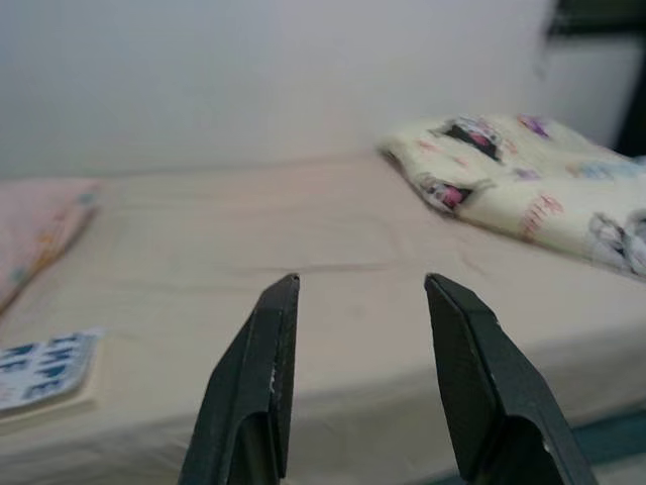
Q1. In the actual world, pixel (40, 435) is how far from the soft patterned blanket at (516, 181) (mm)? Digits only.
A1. 900

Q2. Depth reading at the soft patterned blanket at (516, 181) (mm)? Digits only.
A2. 852

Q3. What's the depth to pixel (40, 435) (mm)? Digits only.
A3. 484

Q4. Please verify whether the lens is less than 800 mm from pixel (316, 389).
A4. Yes

